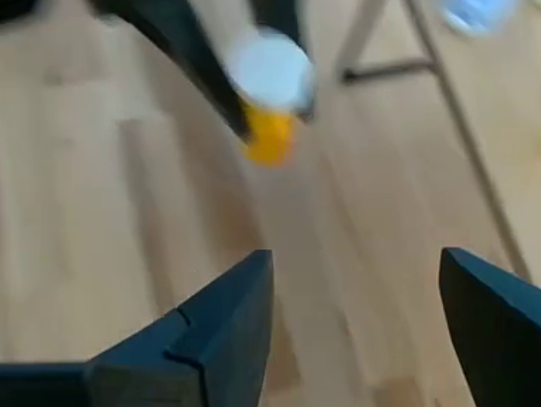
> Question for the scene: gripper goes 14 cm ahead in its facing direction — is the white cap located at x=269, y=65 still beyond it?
No.
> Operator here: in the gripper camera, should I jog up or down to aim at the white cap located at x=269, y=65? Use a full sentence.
For pointing at the white cap located at x=269, y=65, the required shift in the wrist image is up.
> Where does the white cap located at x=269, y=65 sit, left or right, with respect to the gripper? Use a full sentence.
To line up with the white cap located at x=269, y=65, the gripper must shift left.
